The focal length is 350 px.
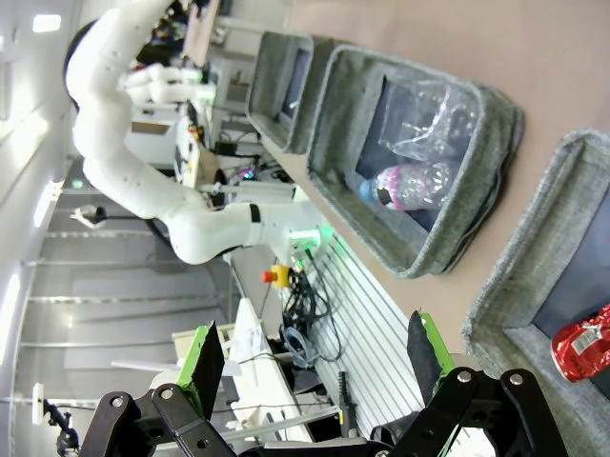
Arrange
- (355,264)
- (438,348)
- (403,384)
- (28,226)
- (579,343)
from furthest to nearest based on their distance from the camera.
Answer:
1. (28,226)
2. (355,264)
3. (403,384)
4. (579,343)
5. (438,348)

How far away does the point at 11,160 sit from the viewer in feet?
8.188

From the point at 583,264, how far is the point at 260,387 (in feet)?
3.069

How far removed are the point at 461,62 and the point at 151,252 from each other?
4.287 metres

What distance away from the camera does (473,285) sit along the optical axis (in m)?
0.368

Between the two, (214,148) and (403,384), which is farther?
(214,148)

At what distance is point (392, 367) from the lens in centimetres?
69.3

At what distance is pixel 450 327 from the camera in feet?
1.304

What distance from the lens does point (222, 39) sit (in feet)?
12.237

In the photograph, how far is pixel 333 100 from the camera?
1.676 feet

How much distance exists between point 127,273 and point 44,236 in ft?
3.827

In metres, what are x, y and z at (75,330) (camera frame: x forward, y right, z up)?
(2.781, -2.188, -0.902)

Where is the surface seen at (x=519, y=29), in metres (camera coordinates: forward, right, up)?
(0.283, 0.238, 0.229)

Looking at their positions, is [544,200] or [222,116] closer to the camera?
[544,200]

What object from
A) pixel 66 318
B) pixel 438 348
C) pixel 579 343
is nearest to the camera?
pixel 438 348

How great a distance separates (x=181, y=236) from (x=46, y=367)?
2802 millimetres

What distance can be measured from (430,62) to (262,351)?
0.900 meters

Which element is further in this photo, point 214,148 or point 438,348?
point 214,148

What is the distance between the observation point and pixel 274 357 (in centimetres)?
100.6

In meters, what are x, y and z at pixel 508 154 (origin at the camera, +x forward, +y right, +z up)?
(0.313, 0.211, 0.085)

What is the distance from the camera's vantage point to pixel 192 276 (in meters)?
4.134

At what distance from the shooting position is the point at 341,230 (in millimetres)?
614

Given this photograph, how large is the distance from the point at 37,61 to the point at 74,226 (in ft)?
6.801
